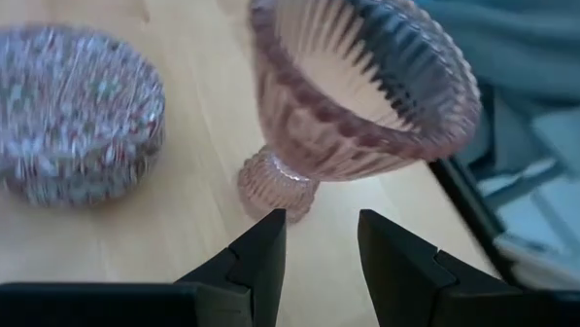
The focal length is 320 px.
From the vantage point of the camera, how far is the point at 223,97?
172mm

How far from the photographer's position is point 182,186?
0.139 meters

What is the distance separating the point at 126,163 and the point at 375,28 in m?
0.092

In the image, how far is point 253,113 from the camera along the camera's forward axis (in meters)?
0.174

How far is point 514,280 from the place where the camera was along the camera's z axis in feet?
0.589

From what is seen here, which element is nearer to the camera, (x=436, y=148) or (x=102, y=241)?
(x=436, y=148)

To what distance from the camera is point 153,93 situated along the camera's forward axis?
0.110m

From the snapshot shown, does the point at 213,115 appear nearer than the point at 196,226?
No

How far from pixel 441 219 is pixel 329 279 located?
0.086 m

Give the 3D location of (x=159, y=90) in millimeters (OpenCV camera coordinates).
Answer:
(-46, -26, 112)

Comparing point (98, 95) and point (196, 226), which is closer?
point (98, 95)

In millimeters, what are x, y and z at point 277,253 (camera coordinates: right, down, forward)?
(-3, 23, 81)

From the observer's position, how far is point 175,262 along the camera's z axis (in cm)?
12.2

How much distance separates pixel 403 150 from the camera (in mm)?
79

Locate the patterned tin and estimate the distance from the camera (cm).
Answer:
[66,112], 9.6 cm

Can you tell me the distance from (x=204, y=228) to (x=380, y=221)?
0.245 feet

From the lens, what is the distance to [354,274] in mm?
145

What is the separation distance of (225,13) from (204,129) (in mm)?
99
